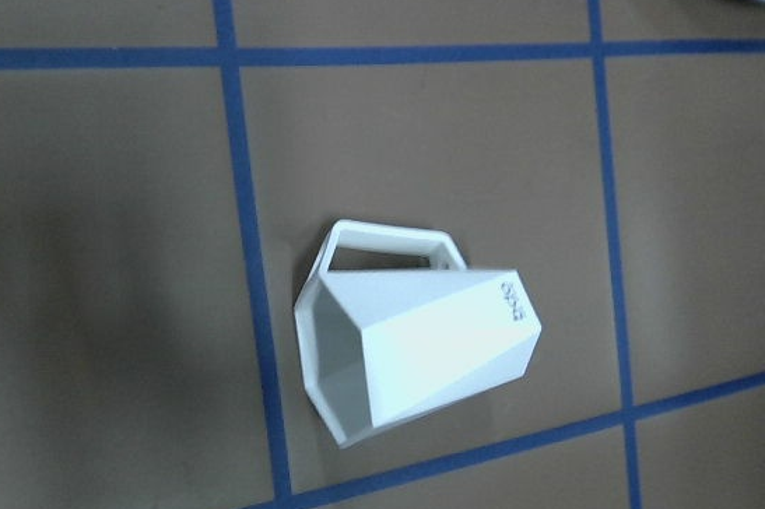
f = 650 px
camera range to the toppled cup at pixel 416,343 - 11.7 in.
width across the toppled cup at pixel 416,343 - 4.5 in.
